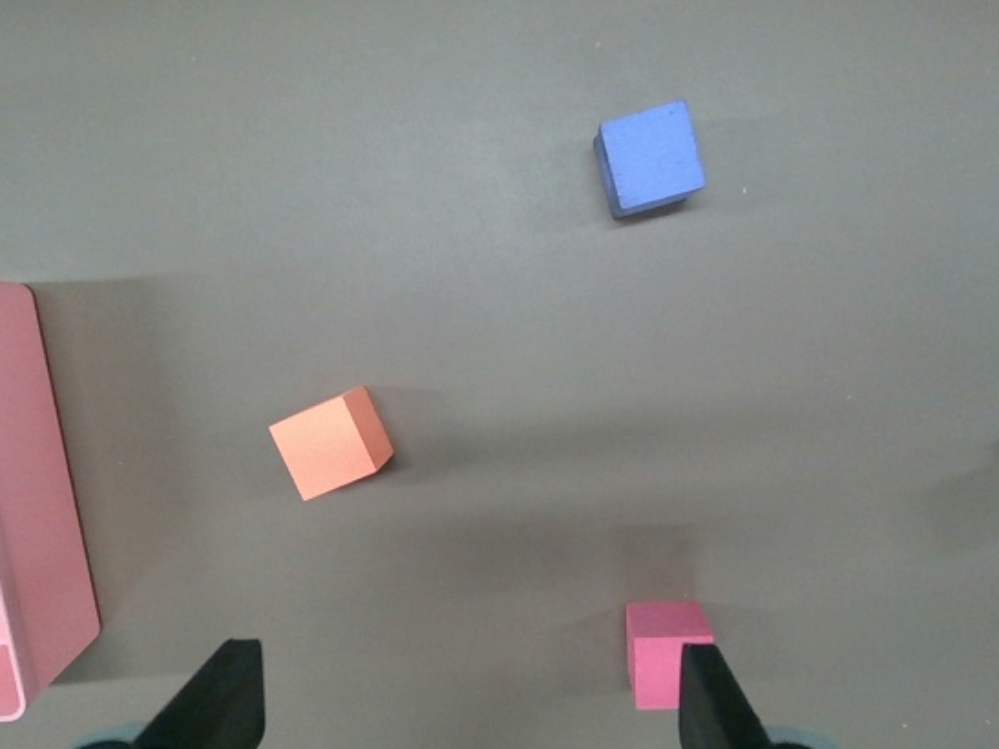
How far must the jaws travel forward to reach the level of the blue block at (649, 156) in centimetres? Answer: Roughly 32.2 cm
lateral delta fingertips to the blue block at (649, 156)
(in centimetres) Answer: Right by 9.6 cm
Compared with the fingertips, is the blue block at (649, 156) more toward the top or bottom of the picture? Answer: Top
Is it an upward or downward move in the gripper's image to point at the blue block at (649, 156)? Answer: Up
